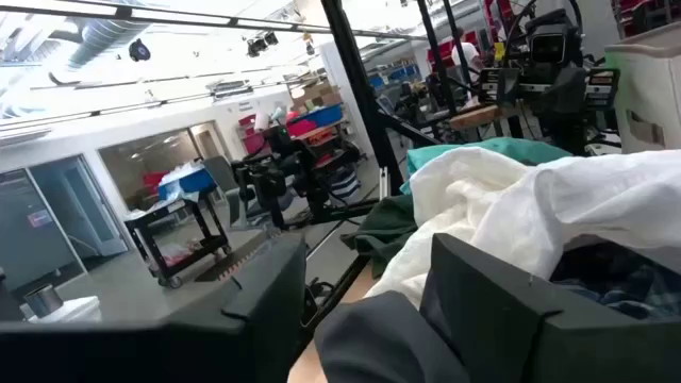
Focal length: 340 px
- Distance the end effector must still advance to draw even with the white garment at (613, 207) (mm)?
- around 97 millimetres
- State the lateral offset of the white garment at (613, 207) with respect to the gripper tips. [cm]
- 16.0 centimetres to the right
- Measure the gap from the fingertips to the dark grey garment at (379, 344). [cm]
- around 15.1 centimetres
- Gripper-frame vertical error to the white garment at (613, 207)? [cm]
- 2.7 centimetres down
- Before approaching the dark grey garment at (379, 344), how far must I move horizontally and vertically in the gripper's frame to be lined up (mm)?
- 18 millimetres to the right; 123 millimetres down
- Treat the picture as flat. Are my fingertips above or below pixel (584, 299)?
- above
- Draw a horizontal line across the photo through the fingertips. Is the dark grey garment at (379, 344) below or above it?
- below
